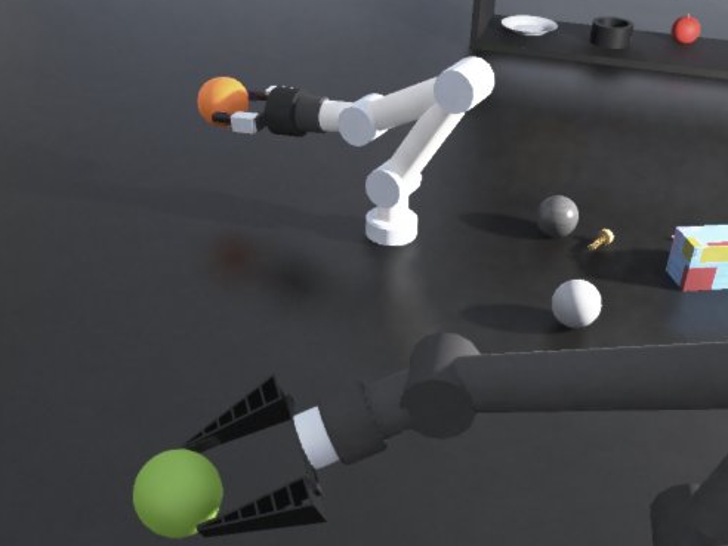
Prompt: Does the ball near (557, 216) appear closer to the camera than the surface at (592, 304) in this picture?
[1] No
[2] Yes
Response: [1]

Prompt: So which is further, the box near (719, 256) or the surface at (138, 503)?
[1] the box near (719, 256)
[2] the surface at (138, 503)
Response: [1]

Prompt: What depth would a depth sensor at the camera report for the surface at (153, 480)?
[1] 0.39 m
[2] 0.84 m
Response: [2]

